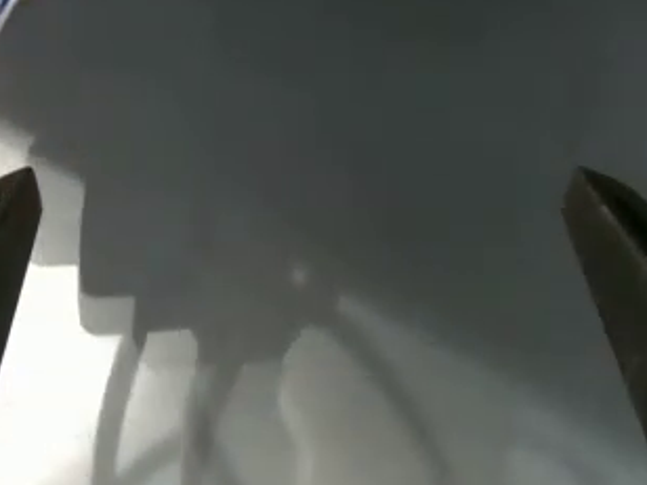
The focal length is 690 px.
1. Give the depth of the surface at (169, 19) relative to the camera. In cm, please. Return JSON.
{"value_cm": 16.6}
2. How far does the surface at (612, 410) lie from the point of view of this shot? In cm, please. Return JSON.
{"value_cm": 22.0}
3. Length of the straight line joining the surface at (95, 452) and the surface at (492, 273)? In cm, please. Return JSON.
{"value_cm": 11.8}
4. With the surface at (95, 452) as zero, what's the depth of the surface at (492, 273)? In cm, please. Return JSON.
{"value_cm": 3.0}
5. At what distance from the camera does the surface at (339, 150) appear? In cm, please. Return JSON.
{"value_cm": 18.4}
